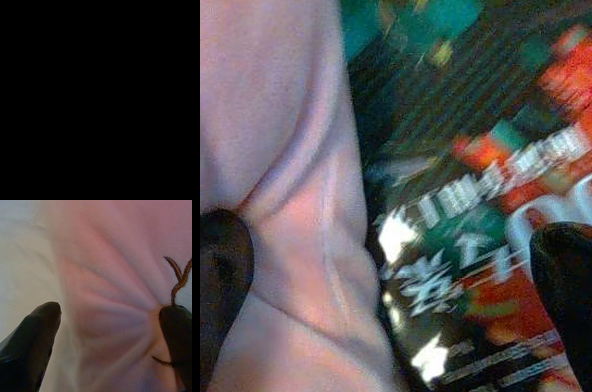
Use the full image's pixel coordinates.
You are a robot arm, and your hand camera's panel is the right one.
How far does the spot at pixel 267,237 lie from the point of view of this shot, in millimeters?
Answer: 102 millimeters
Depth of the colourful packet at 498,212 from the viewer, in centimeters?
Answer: 12.6 centimeters
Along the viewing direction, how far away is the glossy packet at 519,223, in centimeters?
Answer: 12.4 centimeters
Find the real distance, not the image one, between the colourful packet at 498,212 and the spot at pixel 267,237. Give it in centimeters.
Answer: 6.3 centimeters
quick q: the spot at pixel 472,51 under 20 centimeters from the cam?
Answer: yes
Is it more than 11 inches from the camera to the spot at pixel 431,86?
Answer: no
